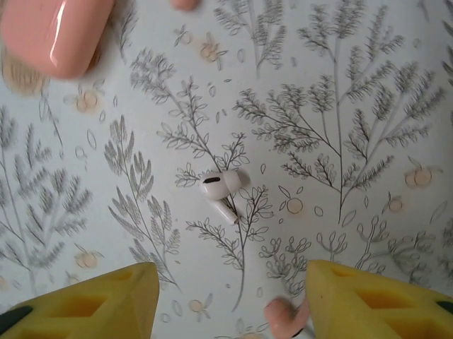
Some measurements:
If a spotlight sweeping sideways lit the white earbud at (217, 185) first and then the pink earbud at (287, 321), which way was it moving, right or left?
right
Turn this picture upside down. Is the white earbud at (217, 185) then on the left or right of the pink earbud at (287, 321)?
right
